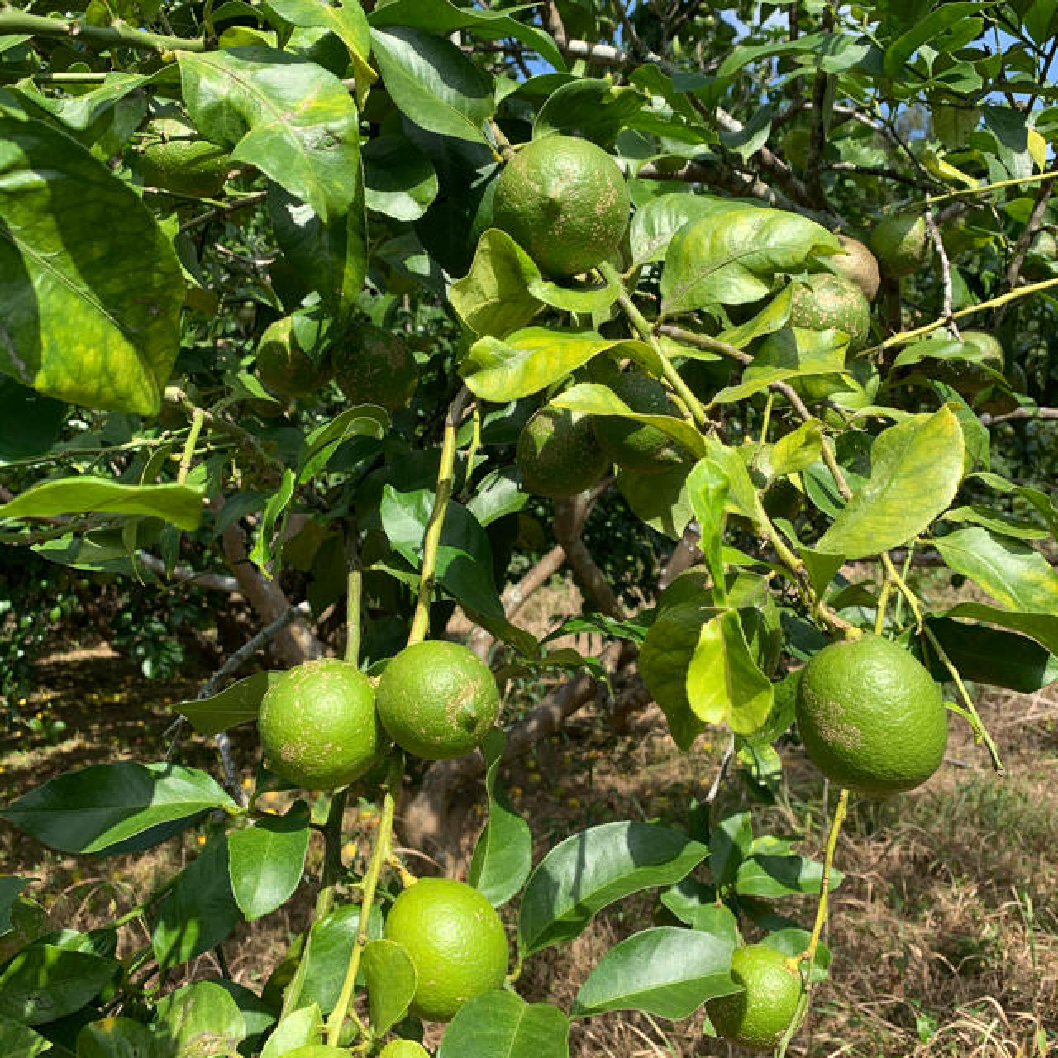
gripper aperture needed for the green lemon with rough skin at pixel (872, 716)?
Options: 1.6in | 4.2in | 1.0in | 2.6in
2.6in
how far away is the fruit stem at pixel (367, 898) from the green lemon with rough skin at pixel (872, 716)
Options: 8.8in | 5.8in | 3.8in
8.8in
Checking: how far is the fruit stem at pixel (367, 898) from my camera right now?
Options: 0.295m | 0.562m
0.562m
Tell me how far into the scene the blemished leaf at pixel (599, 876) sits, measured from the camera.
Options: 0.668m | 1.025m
0.668m
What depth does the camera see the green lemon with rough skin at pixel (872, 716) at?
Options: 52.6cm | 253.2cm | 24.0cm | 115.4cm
52.6cm
